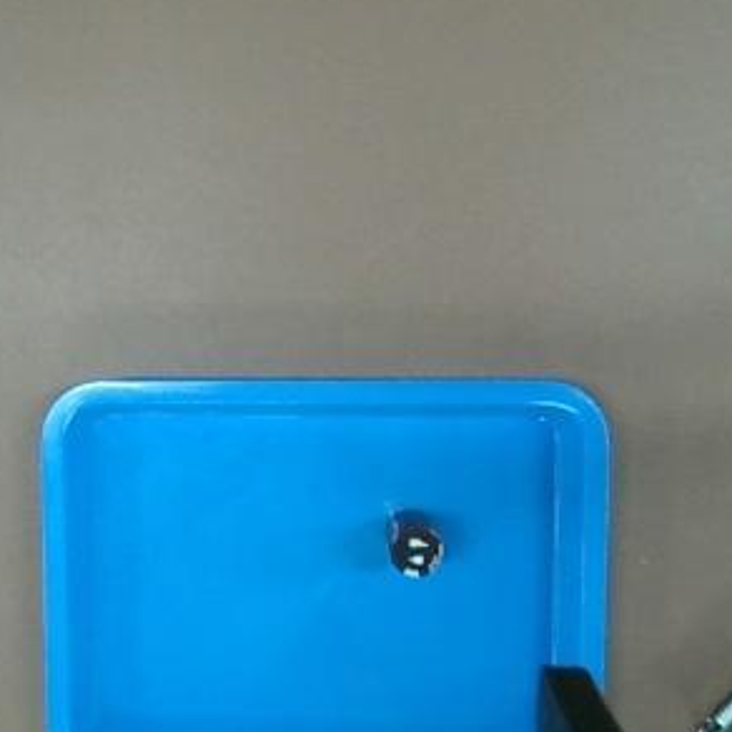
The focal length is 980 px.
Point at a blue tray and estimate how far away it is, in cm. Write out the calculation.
Position in the image: (249, 668)
Opposite edges: (46, 600), (605, 600)
Span in the image = 605 - 46 = 559 px
True span ≈ 33.3 cm
Depth = focal length · true span / span in the image = 980 · 33.3 / 559 = 58.4 cm
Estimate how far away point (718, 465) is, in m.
0.59
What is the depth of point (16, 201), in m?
0.60
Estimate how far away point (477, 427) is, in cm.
59.5
